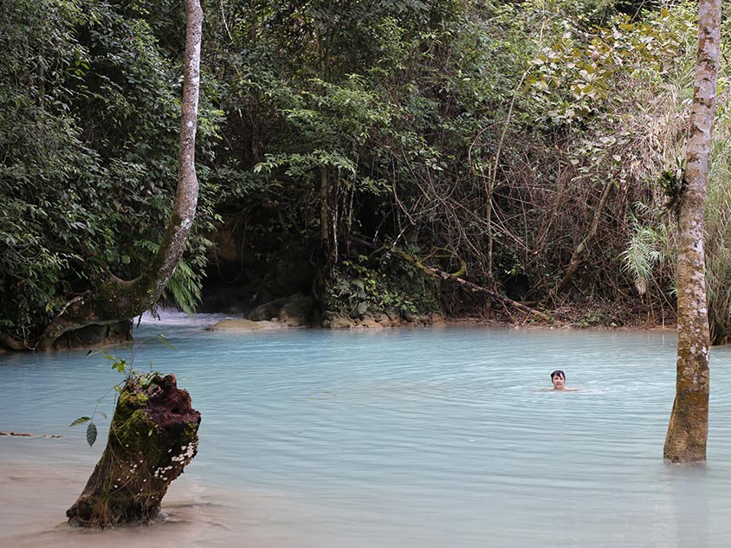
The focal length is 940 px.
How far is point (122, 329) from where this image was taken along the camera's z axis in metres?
15.7

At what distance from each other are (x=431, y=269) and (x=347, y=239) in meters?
1.96

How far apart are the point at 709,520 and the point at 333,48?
596 inches

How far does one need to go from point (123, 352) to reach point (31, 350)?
1321mm

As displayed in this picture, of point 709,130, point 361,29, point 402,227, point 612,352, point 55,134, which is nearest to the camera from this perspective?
point 709,130

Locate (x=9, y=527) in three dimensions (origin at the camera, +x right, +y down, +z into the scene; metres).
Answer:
(-1.69, 1.21, 4.50)

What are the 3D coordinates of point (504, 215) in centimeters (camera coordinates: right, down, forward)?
(311, -132, 2083)

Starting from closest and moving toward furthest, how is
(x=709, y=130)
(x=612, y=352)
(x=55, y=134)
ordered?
1. (x=709, y=130)
2. (x=55, y=134)
3. (x=612, y=352)

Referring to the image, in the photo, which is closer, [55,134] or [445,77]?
[55,134]

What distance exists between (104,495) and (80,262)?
10.2 meters

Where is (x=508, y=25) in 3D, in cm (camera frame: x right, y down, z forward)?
(316, -548, 2053)

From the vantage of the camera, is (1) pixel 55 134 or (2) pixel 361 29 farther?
(2) pixel 361 29

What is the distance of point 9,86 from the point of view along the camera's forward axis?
10.7 meters

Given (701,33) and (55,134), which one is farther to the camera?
(55,134)

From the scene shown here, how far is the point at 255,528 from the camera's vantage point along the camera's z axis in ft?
15.2

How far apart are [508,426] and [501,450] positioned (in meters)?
1.07

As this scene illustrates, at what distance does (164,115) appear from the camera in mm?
13631

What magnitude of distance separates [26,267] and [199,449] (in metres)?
6.36

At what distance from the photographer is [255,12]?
1843cm

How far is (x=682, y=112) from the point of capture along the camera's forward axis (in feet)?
46.8

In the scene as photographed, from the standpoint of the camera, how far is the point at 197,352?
1418 centimetres

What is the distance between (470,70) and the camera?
64.3 ft

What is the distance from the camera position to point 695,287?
6.01 meters
